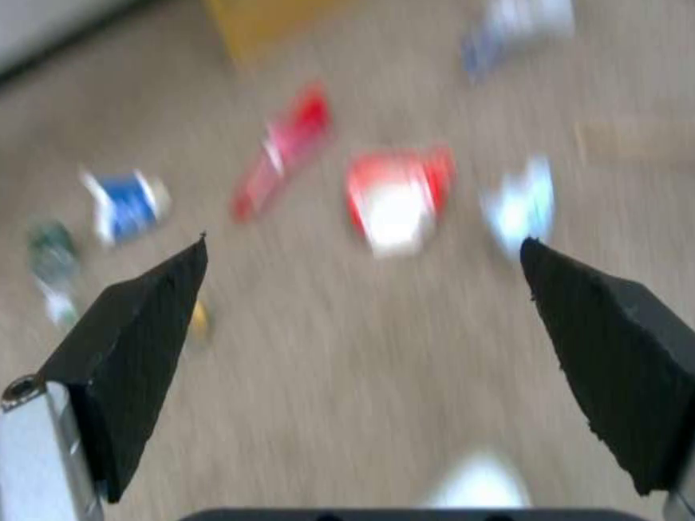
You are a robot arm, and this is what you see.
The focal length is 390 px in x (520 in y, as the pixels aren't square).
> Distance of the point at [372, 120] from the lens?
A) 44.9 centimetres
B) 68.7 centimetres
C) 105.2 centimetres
B
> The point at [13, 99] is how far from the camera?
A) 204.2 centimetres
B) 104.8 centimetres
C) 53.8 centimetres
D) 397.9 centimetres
B
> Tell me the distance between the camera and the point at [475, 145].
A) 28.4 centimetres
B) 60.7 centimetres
B
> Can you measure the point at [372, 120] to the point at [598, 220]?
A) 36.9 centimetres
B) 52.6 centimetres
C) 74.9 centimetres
A
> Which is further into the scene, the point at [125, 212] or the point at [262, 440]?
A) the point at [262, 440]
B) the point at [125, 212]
B
